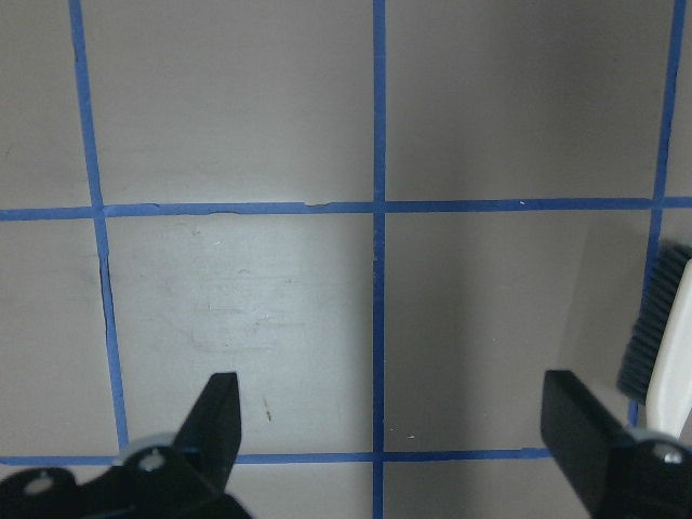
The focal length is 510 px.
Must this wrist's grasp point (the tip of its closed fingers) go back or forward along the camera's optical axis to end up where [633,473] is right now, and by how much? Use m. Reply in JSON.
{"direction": "back", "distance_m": 0.065}

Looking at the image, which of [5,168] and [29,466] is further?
[29,466]

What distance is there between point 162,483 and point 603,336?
1.476 feet

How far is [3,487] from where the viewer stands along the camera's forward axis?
0.301 feet

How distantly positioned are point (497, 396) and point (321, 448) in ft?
0.563

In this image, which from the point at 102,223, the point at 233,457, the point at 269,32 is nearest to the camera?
the point at 233,457

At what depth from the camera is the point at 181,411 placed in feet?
1.531

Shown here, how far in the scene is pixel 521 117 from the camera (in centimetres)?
41.8

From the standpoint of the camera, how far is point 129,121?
0.415 metres

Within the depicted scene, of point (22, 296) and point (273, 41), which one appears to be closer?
point (273, 41)

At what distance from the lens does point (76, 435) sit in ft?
1.543

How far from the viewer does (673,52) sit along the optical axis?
0.409 meters

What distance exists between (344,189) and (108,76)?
0.692 ft

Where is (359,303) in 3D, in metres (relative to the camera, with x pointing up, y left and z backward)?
(-0.040, -0.004, -0.448)

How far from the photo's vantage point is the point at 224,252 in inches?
17.23

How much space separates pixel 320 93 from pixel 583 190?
236mm

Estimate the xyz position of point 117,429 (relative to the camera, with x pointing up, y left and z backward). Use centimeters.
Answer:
(-16.0, 22.1, -47.0)

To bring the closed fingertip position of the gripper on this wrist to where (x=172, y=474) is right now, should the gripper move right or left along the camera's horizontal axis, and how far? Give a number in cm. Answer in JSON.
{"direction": "left", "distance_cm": 4.6}

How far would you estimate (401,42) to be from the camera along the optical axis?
0.406 metres

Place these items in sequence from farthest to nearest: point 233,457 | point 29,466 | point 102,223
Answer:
1. point 29,466
2. point 102,223
3. point 233,457

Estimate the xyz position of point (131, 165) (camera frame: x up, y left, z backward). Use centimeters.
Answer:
(7.7, 18.7, -42.2)

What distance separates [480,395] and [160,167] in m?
0.347

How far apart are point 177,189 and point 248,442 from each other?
241 millimetres

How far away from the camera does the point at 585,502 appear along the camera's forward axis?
11.6 centimetres

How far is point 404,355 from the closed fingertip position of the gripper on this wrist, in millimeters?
305

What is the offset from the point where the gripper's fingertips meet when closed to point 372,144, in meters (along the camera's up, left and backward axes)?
(0.133, -0.003, -0.262)
